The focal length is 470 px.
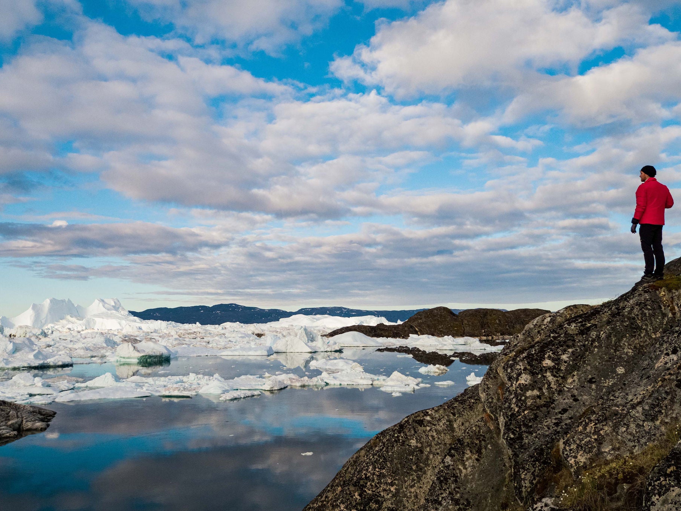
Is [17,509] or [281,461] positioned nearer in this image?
[17,509]

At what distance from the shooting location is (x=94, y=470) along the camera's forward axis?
1226cm

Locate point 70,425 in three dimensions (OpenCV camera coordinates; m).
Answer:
(-9.85, 6.22, 17.06)

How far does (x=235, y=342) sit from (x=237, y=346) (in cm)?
566

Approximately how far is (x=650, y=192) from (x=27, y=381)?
28.6 meters

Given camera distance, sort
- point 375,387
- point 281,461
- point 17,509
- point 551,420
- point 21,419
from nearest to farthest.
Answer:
point 551,420 → point 17,509 → point 281,461 → point 21,419 → point 375,387

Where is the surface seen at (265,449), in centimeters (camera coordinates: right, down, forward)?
(-215, 556, 1351)

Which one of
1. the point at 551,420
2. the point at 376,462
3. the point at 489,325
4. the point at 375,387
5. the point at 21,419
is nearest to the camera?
the point at 551,420

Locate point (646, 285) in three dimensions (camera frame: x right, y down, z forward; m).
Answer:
(3.82, 0.38, 5.96)

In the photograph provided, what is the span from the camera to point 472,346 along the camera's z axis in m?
48.5

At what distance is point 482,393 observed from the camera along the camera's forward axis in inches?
262

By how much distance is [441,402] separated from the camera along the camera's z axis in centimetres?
1957

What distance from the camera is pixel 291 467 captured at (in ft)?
39.6

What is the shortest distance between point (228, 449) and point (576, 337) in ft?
35.9

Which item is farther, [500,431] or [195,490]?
[195,490]

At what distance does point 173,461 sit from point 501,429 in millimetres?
9956

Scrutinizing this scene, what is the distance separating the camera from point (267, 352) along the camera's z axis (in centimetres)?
4637

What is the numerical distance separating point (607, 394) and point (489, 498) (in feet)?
6.07

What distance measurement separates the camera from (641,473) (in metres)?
4.22

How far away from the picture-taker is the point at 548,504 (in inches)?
183

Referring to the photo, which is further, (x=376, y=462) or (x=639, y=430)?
(x=376, y=462)

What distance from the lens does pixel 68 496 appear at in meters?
10.7

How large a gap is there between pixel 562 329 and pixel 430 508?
282 centimetres
